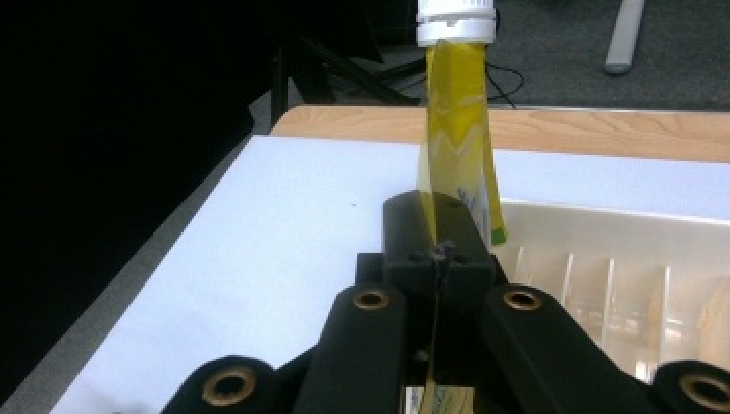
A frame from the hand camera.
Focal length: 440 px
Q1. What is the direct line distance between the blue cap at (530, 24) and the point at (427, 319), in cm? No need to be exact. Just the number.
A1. not visible

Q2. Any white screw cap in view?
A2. yes

